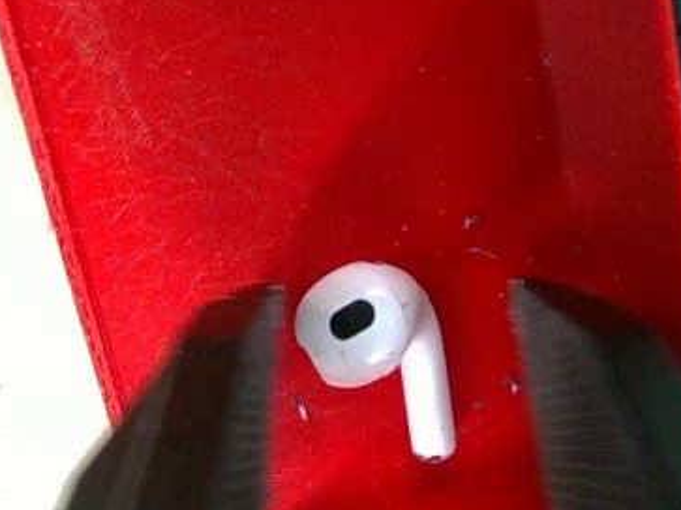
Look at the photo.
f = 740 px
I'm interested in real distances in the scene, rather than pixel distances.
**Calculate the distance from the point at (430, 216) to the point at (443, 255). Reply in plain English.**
Estimated: 0.6 cm.

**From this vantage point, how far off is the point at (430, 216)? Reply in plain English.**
It's 10.9 cm away.

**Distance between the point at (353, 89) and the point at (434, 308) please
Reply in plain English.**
~3.4 cm

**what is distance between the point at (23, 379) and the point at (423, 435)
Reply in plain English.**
They're about 6.3 cm apart.

